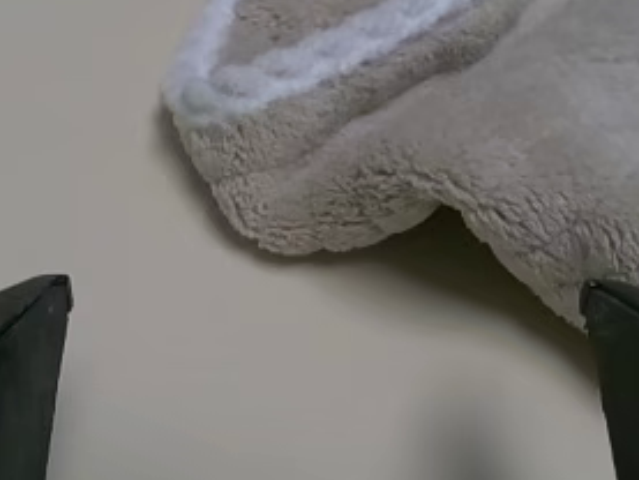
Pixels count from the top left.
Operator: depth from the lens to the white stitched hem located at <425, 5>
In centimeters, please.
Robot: ~19.7cm.
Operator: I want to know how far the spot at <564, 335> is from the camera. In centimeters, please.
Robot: ~17.6cm.
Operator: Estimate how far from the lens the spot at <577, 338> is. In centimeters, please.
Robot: ~17.6cm.
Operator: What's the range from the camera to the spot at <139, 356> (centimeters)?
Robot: ~16.8cm.
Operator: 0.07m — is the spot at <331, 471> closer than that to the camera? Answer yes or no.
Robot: No.
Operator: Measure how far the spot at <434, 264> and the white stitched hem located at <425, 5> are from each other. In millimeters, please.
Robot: ~57mm.
